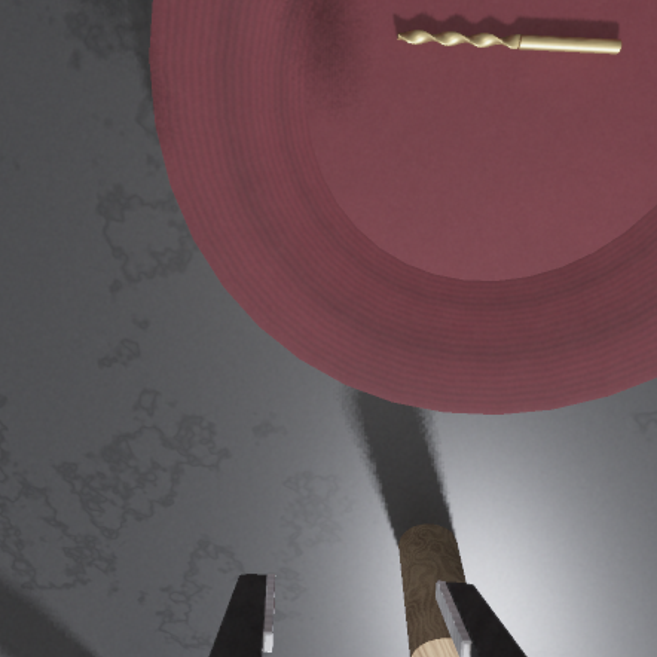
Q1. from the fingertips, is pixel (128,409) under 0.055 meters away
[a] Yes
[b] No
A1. [b] No

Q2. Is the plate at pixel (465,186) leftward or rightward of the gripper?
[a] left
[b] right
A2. [b] right

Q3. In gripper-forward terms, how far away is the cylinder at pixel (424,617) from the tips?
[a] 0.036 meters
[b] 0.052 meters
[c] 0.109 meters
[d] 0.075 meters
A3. [b] 0.052 meters

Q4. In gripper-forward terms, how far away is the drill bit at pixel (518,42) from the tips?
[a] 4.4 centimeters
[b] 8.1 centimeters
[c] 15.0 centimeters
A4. [a] 4.4 centimeters

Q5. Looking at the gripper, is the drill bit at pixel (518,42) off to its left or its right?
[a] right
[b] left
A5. [a] right

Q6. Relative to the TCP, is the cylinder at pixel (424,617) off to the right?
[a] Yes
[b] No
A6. [a] Yes

